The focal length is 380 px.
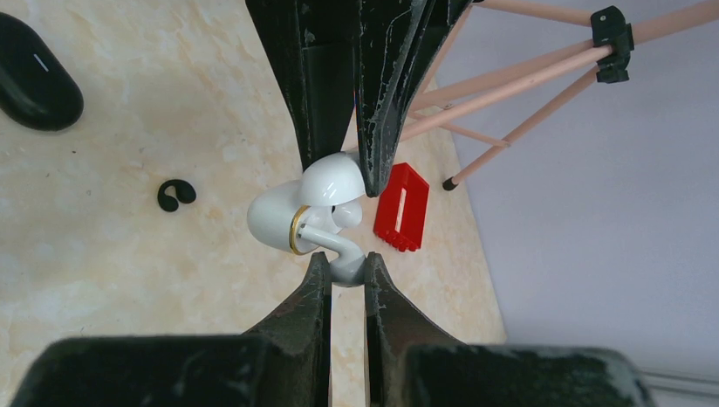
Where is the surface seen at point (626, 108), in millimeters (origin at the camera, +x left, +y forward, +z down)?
(-391, 544, -138)

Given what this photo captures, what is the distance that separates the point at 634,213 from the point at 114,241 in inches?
27.03

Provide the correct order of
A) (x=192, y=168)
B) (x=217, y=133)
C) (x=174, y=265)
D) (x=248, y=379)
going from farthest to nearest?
(x=217, y=133) → (x=192, y=168) → (x=174, y=265) → (x=248, y=379)

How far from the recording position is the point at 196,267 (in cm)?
29.4

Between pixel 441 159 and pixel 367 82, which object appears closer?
pixel 367 82

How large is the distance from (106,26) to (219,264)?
0.189m

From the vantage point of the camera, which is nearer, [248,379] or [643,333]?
[248,379]

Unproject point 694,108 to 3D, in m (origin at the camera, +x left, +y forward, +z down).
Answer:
(-0.451, 0.501, -0.128)

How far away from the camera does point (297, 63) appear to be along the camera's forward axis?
0.453 ft

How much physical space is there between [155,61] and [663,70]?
613 millimetres

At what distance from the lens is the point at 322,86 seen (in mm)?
149

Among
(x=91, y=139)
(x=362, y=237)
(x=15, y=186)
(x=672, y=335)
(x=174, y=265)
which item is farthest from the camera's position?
(x=672, y=335)

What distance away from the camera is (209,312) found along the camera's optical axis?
0.297m

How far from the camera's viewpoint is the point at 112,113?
0.260m

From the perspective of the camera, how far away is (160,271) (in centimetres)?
27.3

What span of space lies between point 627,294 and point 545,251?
14.5 cm

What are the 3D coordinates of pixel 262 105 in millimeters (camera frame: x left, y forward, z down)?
(93, 362, -94)

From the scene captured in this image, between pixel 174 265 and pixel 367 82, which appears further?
pixel 174 265

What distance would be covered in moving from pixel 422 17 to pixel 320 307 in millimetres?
100

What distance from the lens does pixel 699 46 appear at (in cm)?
47.8

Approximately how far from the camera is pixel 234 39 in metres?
0.346

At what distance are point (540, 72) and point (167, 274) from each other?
0.368 m

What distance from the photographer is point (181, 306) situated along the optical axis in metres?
0.280
